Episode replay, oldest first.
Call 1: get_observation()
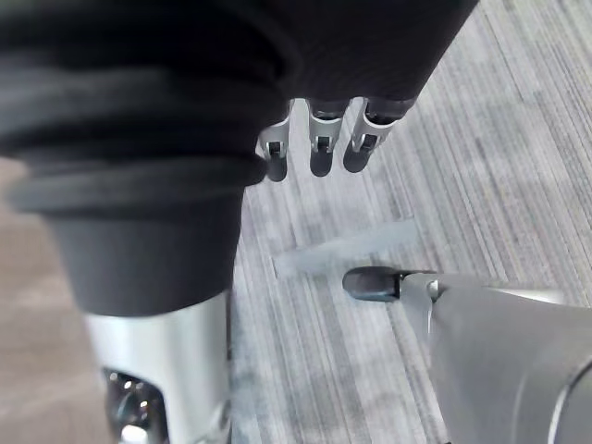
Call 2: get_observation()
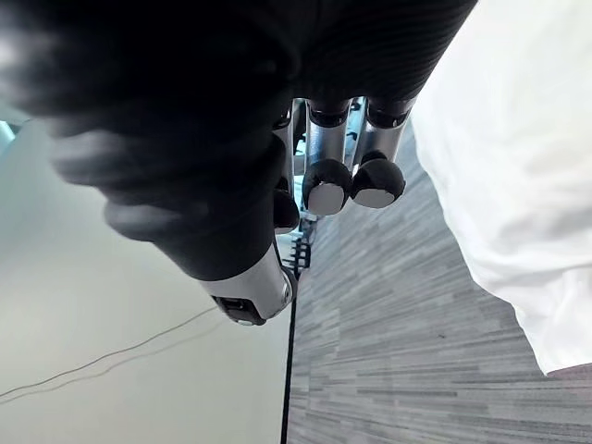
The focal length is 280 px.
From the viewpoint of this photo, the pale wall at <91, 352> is 181.1 cm away.
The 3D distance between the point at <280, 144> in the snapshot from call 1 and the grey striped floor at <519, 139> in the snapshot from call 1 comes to 57.0 cm.
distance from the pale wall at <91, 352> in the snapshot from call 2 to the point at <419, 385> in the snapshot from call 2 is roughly 193.6 cm
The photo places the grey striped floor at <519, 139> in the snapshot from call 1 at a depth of 51.6 cm.
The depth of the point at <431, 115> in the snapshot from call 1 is 56.5 cm.
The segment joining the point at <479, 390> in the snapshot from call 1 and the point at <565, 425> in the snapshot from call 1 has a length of 6.8 cm.
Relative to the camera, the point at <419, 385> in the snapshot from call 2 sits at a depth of 98.3 cm.
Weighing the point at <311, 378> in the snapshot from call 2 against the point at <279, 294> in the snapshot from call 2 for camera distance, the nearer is the point at <279, 294> in the snapshot from call 2.
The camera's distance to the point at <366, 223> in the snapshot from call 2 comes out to 163.1 cm.
